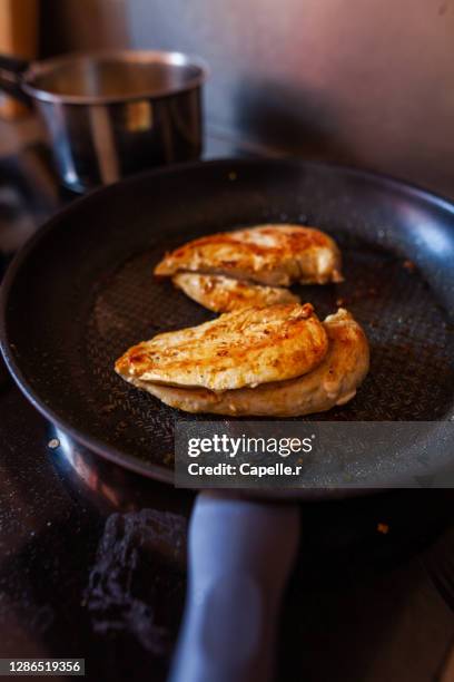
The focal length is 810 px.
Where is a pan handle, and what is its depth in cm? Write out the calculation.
Pixel: (234, 588)
Edges: (216, 680), (252, 502)
Apparent size = sqrt((252 - 216)^2 + (680 - 502)^2) = 182 px
Actual size: about 8.0 cm
Depth = focal length * actual size / apparent size = 810 * 8.0 / 182 = 35.6 cm
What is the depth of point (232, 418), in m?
0.45
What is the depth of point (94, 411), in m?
0.45
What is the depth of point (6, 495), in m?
0.45
